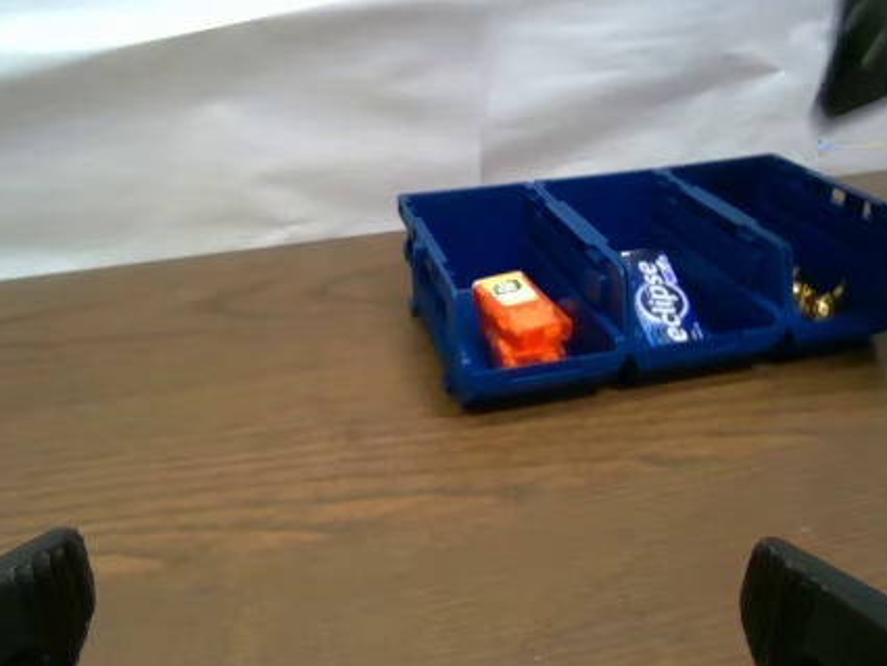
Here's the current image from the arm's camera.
The gripper's remaining advance to be level with the blue tray near x=744, y=218 is 13.5 inches.
The lateral offset of the blue tray near x=744, y=218 from the gripper fingertips is 7.4 inches right.
